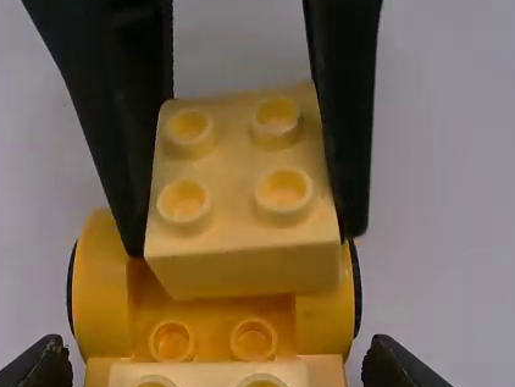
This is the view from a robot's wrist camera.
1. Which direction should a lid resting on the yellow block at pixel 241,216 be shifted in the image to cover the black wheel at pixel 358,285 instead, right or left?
Right.
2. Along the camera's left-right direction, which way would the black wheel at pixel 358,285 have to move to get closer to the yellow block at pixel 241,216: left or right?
Left.
